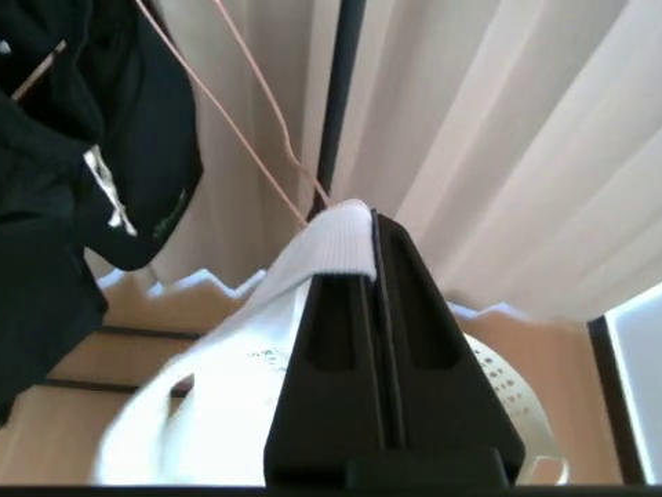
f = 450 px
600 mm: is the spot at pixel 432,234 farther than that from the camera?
Yes.
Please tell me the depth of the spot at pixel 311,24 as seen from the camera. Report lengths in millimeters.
622
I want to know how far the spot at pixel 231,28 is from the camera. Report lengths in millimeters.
659
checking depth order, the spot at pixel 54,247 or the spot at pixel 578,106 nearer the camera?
spot at pixel 54,247
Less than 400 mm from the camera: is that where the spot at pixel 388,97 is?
No.
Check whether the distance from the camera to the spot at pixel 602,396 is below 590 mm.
No.
